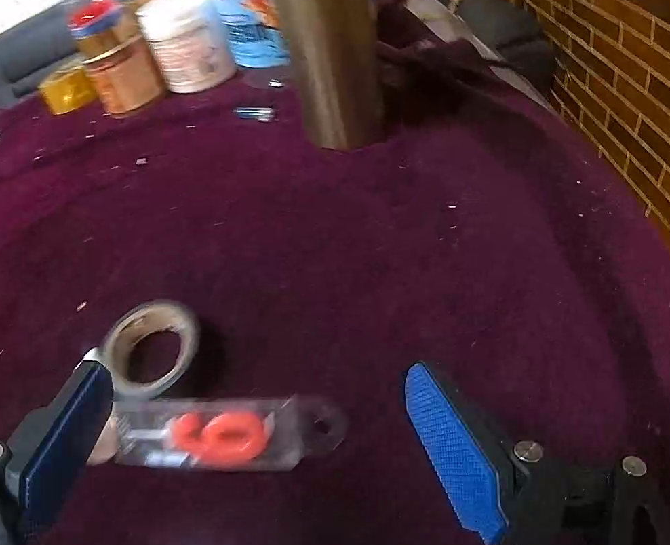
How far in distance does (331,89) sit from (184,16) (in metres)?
0.211

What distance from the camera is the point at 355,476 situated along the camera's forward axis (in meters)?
0.158

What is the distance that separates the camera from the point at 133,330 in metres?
0.205

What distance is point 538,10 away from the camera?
35.03 inches

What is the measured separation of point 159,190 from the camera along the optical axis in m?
0.299

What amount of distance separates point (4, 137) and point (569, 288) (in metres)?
0.723

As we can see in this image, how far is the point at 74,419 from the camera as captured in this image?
2.99 inches

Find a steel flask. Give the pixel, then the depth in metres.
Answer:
[323, 9], 0.217 metres

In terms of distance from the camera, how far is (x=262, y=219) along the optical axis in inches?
10.23

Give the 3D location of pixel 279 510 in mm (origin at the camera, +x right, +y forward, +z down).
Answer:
(-19, 152, 99)

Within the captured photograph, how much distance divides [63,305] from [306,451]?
19.5 centimetres

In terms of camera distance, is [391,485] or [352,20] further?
[352,20]

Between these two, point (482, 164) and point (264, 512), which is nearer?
point (264, 512)

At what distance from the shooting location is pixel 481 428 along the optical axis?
8.4 centimetres

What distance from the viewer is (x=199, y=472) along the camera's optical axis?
0.542ft

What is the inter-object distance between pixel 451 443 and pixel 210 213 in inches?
8.99

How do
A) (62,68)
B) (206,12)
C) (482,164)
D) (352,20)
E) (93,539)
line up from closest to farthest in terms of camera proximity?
(93,539) < (352,20) < (482,164) < (206,12) < (62,68)

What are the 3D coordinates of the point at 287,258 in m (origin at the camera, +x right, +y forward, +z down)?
(-0.027, 0.237, -0.008)
